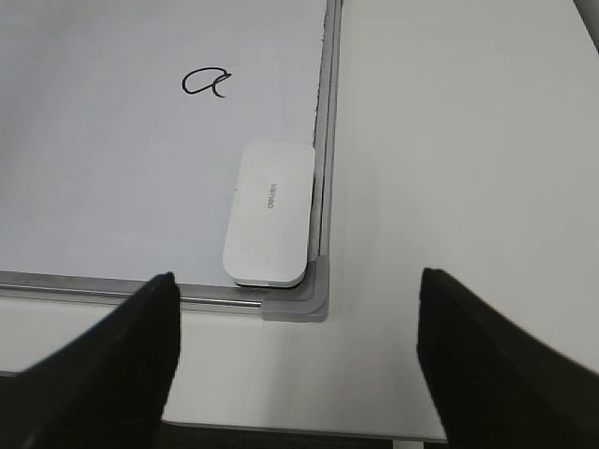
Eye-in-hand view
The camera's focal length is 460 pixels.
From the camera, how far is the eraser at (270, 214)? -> 0.351 m.
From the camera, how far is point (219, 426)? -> 0.297 m.
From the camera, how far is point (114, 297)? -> 0.339 m.
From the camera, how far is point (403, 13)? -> 0.537 m.
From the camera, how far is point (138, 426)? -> 0.091 m.
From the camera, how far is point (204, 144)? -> 0.426 m.
